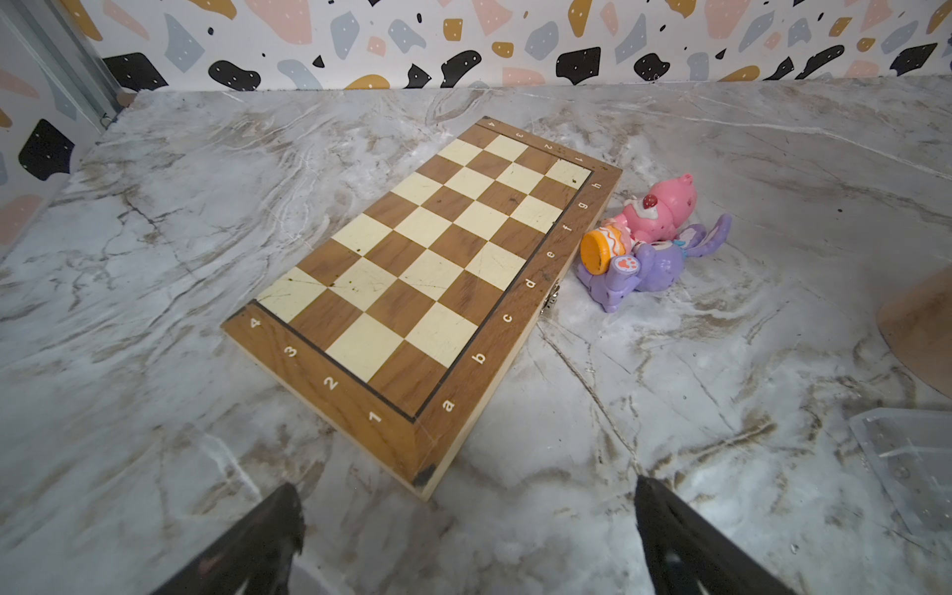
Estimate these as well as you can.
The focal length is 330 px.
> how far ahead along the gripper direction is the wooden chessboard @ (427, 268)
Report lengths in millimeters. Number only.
112
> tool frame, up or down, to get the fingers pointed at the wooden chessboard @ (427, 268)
up
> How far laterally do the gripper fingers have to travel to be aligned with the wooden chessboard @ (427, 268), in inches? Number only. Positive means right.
-0.9
